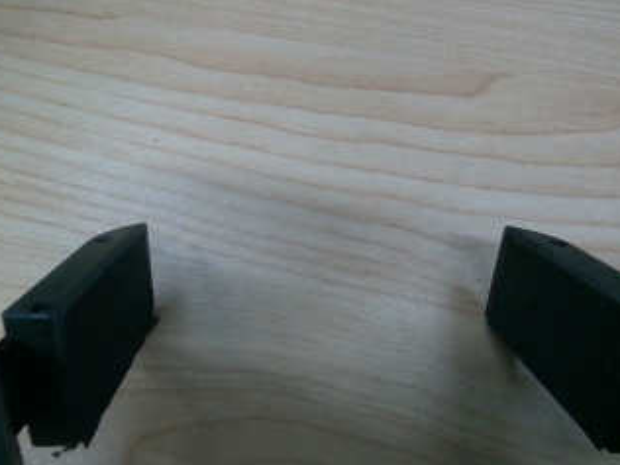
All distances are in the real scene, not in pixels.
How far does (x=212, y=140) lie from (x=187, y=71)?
1.21 inches

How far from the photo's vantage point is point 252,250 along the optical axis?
108mm

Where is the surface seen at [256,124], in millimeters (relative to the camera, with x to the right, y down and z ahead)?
(-16, -32, 127)

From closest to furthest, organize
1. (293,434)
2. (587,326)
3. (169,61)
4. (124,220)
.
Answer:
(587,326) → (293,434) → (124,220) → (169,61)

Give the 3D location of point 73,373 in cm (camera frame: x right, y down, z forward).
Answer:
(-3.4, 2.1, 5.9)

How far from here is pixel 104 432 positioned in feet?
0.28

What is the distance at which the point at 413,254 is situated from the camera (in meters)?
0.11

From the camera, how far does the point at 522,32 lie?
152 millimetres

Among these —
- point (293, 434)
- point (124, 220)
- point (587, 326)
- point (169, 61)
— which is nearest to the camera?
point (587, 326)

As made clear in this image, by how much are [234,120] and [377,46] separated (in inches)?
2.26

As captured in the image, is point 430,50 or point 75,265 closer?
point 75,265

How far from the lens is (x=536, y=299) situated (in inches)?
3.10

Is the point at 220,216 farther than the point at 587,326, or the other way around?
the point at 220,216

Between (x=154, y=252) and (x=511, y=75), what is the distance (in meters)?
0.12

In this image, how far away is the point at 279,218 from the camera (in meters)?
0.11

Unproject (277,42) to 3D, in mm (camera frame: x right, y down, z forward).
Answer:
(-11, -65, 144)

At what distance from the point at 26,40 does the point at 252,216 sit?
0.11 metres

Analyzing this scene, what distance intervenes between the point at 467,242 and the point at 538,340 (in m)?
0.04

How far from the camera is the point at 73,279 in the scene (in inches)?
2.51

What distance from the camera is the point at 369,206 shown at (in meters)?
0.12

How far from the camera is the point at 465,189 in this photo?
120 millimetres

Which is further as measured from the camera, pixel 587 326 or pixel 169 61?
pixel 169 61

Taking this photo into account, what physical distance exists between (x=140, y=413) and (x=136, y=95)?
0.09 m
